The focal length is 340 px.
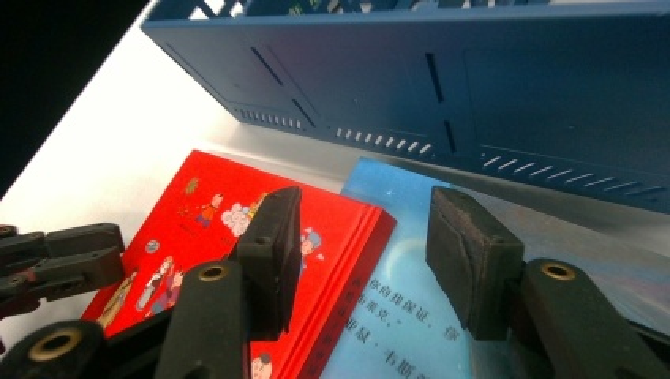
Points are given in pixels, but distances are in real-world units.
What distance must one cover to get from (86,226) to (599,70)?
0.274 m

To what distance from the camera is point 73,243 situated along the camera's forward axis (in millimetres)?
217

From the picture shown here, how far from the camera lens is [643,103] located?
88 mm

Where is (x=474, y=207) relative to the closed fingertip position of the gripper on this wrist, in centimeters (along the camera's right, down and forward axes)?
(2.5, -0.2, -3.0)

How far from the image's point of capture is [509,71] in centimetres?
9.8

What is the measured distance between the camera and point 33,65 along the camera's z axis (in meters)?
0.947

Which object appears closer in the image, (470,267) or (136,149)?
(470,267)

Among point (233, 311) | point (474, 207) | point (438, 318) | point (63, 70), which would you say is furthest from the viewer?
point (63, 70)

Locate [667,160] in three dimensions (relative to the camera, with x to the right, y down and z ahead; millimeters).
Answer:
(100, -9, 103)

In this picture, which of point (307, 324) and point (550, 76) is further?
point (307, 324)

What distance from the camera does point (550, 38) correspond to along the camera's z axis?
0.083 meters

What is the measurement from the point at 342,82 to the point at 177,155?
0.605 feet

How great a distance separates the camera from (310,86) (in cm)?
16.0

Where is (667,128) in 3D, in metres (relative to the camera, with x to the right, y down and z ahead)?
(0.090, -0.017, 0.093)

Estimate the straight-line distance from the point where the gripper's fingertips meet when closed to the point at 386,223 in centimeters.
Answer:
2.8

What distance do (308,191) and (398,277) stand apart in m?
0.058

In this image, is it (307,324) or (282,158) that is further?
(282,158)

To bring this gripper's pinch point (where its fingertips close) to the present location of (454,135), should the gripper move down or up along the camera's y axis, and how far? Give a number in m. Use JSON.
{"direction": "up", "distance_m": 0.030}

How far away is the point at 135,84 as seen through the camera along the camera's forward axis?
0.364 metres

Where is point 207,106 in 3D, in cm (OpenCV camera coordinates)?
(-10.6, -7.0, 28.7)

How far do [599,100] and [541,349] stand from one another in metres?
0.072

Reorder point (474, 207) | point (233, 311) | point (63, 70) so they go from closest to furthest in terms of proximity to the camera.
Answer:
point (233, 311), point (474, 207), point (63, 70)

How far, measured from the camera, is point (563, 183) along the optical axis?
5.44 inches

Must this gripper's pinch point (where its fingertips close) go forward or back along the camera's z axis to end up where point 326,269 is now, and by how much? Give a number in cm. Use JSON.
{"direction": "forward", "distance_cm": 2.4}

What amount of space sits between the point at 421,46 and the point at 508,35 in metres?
0.025

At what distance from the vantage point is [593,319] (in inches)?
2.12

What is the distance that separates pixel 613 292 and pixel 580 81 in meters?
0.059
